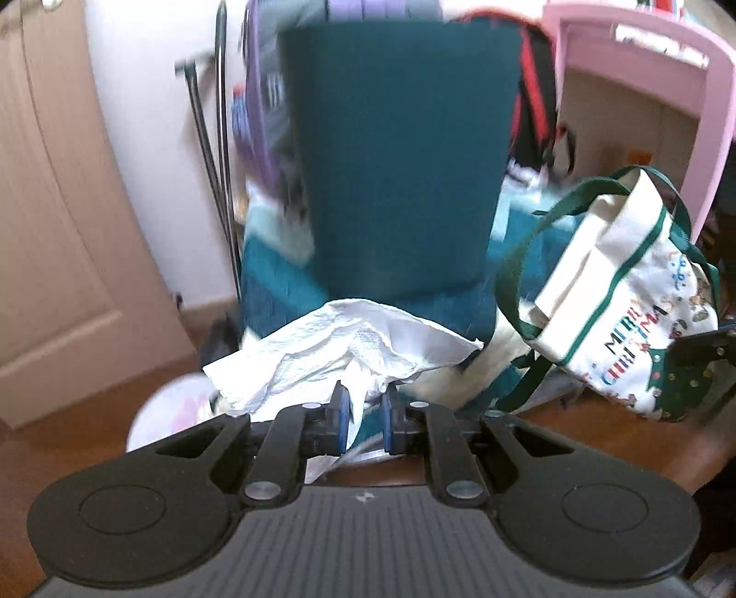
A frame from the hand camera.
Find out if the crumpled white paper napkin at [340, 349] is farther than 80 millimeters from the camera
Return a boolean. True
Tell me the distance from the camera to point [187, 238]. 734 millimeters.
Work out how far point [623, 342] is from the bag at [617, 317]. 18 millimeters.
